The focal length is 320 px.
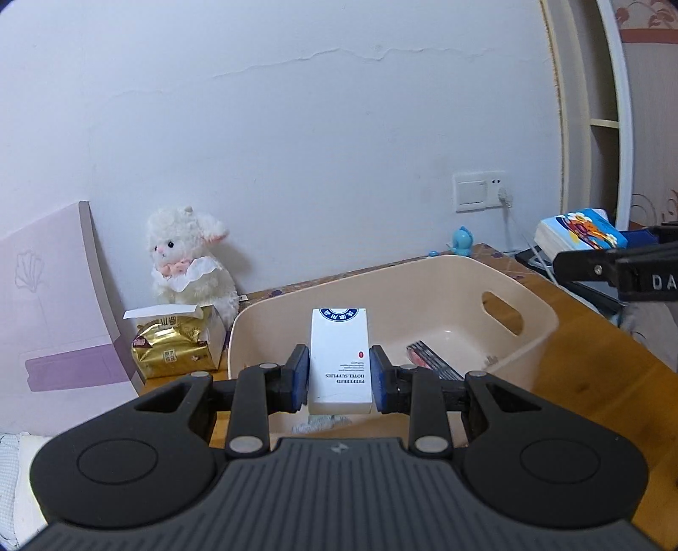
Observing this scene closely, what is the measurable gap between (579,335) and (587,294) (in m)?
0.25

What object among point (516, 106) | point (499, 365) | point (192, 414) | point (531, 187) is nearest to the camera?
point (192, 414)

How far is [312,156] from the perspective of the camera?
1.908ft

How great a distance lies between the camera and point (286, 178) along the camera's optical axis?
587mm

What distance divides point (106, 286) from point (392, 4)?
0.88 meters

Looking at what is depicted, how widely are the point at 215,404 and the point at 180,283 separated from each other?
449 mm

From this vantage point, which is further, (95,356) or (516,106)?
(516,106)

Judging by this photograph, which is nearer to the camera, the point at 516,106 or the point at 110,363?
the point at 110,363

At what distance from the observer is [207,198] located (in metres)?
0.57

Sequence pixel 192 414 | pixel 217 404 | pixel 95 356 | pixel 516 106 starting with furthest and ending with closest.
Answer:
pixel 516 106 → pixel 95 356 → pixel 217 404 → pixel 192 414

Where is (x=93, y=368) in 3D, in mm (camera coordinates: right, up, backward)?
(-538, -204, -512)

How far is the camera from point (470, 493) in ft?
0.14

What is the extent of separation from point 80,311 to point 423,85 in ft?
2.82

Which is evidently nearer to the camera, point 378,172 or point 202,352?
point 202,352

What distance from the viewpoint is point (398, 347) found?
42.2 cm

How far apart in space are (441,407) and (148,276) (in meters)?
0.68

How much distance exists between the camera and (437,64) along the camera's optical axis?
0.55 meters

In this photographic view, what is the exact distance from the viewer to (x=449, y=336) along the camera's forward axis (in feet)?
1.39

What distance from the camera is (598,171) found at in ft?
2.29

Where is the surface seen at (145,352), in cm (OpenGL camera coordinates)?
(-29.7, -11.9, -40.8)

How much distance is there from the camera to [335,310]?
172 millimetres

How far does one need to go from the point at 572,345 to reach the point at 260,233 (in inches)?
23.11

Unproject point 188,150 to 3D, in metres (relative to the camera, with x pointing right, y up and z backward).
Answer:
(-0.288, 0.237, -0.520)
